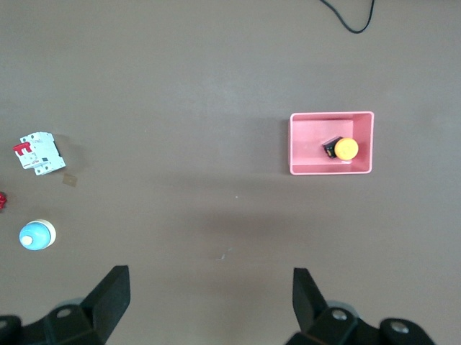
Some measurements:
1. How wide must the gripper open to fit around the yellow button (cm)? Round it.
I'd estimate 4cm.
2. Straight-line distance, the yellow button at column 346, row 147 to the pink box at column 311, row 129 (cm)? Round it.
I get 10cm.
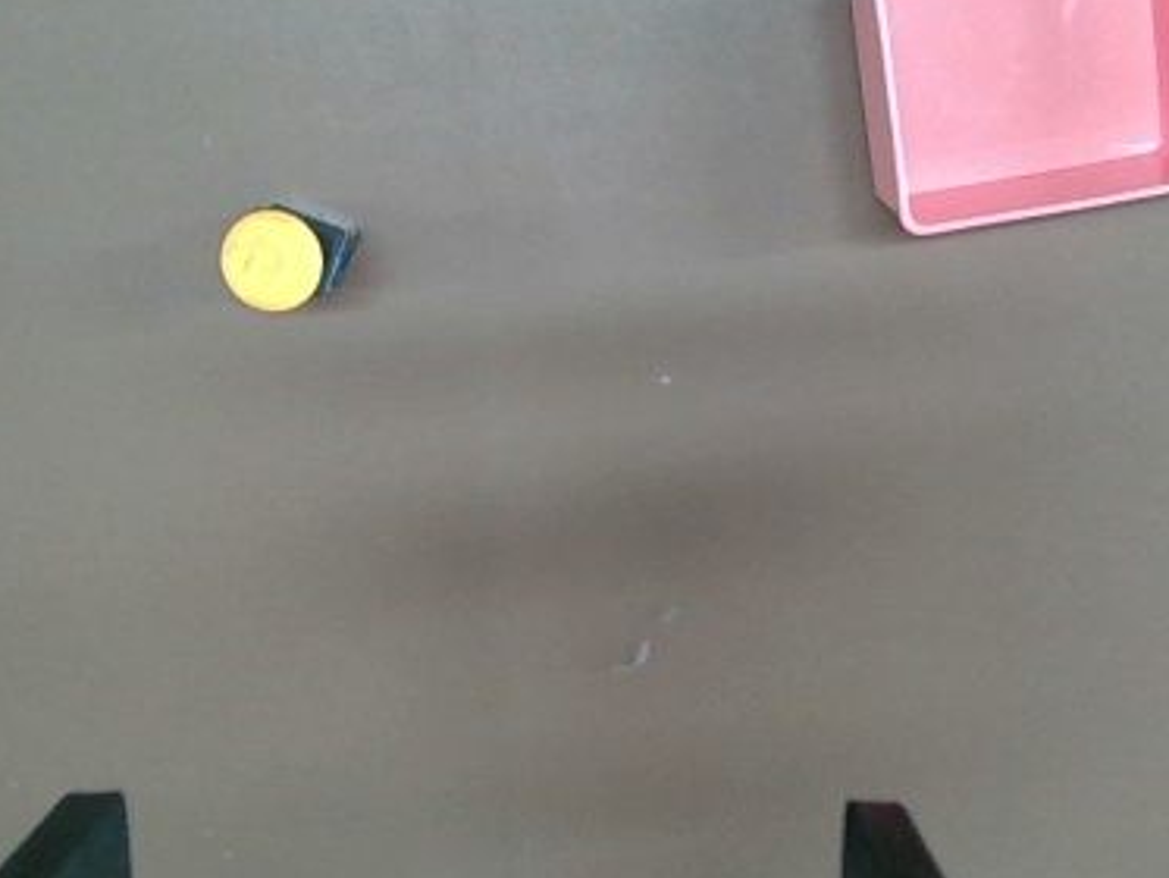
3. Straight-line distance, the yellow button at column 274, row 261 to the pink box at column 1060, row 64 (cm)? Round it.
I get 35cm.
